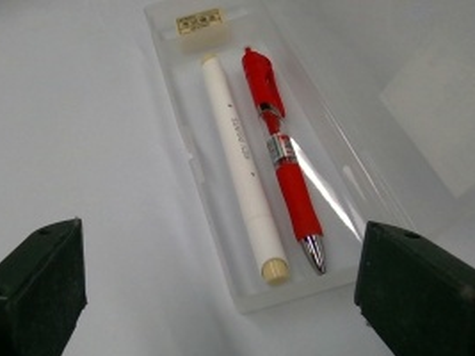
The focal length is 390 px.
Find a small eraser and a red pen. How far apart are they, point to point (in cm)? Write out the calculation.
Small eraser: at (203, 29), depth ≈ 24.3 cm
Red pen: at (257, 66), depth ≈ 22.1 cm
Gap across the image ≈ 4.3 cm
Depth gap = 24.3 - 22.1 = 2.2 cm
Total distance = √(gap across the image² + depth gap²) = √(4.3² + 2.2²) = 4.8 cm
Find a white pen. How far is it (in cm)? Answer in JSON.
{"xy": [265, 242], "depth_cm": 16.4}
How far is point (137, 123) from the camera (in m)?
0.232
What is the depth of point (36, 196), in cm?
21.8
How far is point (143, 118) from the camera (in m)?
0.234
